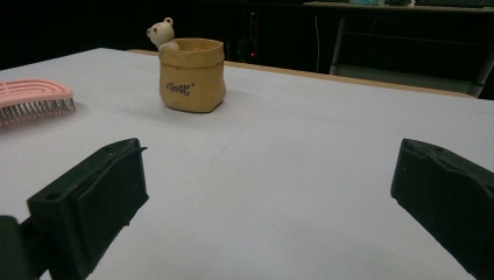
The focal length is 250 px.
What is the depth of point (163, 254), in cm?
15.3
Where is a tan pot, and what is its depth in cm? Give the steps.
Location: (192, 76)
Edges: (159, 76), (223, 74)
Apparent span = sqrt((223 - 159)**2 + (76 - 74)**2) = 64 px
True span ~ 7.8 cm
Distance from the camera = focal length * true span / apparent span = 250 * 7.8 / 64 = 30.5 cm
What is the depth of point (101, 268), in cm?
14.5
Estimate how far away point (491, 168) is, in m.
0.226
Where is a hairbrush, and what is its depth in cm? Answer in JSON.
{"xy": [32, 96], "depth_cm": 27.4}
